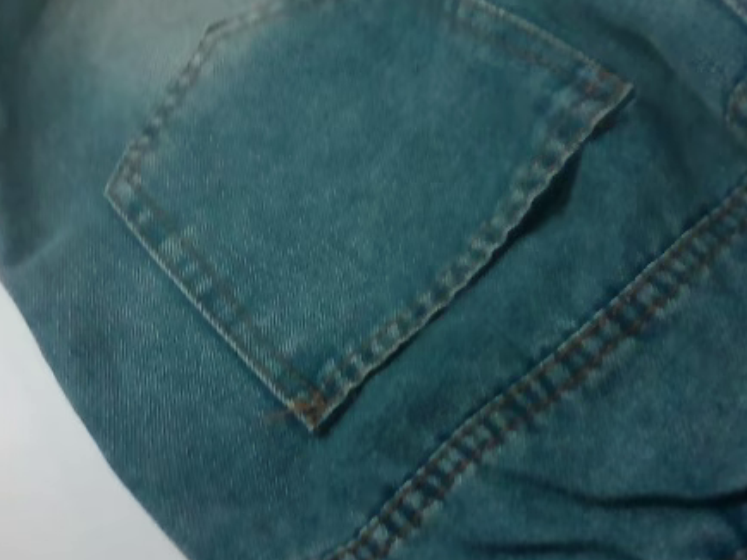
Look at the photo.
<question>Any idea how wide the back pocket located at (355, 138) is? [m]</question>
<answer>About 0.120 meters.</answer>
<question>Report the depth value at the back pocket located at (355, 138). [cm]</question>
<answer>About 29.7 centimeters.</answer>
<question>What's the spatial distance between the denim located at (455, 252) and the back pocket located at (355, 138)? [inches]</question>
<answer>About 2.0 inches.</answer>
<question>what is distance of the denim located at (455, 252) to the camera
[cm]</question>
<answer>About 26.9 centimeters.</answer>
